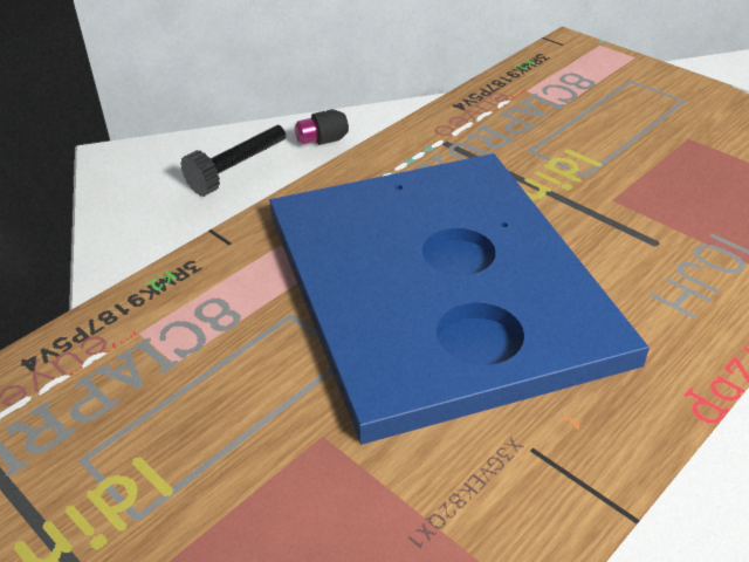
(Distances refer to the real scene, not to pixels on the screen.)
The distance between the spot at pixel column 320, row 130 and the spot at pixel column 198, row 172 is 9.4cm.
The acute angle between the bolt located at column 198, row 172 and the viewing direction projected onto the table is 46°.
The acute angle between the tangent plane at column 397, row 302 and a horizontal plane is 0°.
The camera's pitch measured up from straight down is 48°.
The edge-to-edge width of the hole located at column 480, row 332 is 4.5cm.
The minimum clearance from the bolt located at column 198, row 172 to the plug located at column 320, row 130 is 0.9cm.
